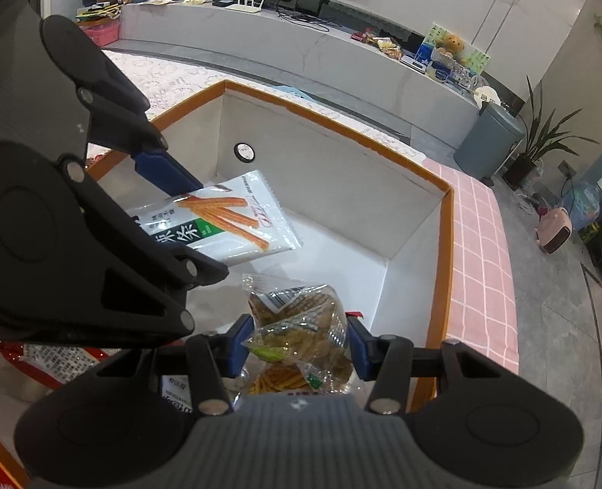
> Does this frame include the pink checked cloth? Answer yes or no.
Yes.
> What's the camera depth reading for the spot at (457, 221)?
0.379 metres.
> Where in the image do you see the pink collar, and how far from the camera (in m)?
No pink collar in view.
> Please tell me the depth of the spot at (275, 46) as seen from the camera.
1.357 metres.
